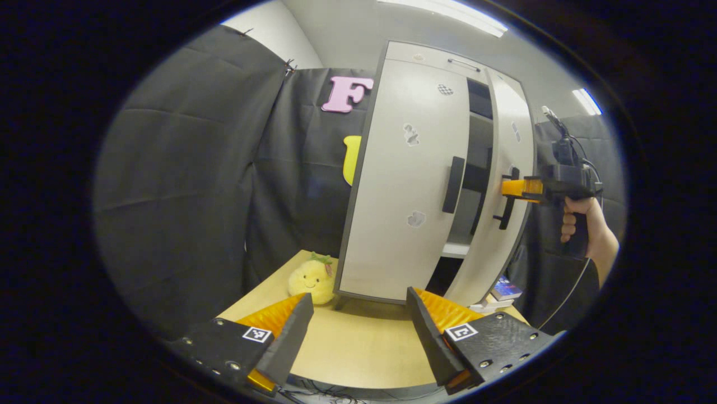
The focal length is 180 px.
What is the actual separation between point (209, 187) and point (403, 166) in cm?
95.9

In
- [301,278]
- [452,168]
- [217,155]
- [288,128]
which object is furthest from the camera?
[288,128]

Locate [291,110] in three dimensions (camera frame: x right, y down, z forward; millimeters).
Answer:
(-442, -707, 982)

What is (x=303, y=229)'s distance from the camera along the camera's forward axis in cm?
108.8

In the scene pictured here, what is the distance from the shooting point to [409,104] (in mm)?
414

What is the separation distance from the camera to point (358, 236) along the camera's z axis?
491mm

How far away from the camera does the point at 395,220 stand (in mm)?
468

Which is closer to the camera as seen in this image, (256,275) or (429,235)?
(429,235)

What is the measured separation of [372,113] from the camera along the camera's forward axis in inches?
17.04

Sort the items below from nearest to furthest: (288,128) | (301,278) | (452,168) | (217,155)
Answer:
1. (452,168)
2. (301,278)
3. (217,155)
4. (288,128)

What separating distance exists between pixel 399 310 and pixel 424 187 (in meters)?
0.569

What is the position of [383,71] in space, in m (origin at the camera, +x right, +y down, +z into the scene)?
(0.080, -0.467, 0.404)

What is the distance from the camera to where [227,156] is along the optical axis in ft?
2.603

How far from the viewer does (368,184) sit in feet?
1.523

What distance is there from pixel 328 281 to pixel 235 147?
964 millimetres

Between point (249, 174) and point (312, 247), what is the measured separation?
672mm

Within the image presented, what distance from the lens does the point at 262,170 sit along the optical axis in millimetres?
1025

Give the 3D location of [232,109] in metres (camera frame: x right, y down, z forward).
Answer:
(-0.743, -0.641, 0.718)

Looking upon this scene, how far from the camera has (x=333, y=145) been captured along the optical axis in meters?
1.018

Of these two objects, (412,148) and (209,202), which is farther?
(209,202)

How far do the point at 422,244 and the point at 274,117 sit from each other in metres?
1.204

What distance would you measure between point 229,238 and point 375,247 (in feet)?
3.024

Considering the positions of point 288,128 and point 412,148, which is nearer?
point 412,148
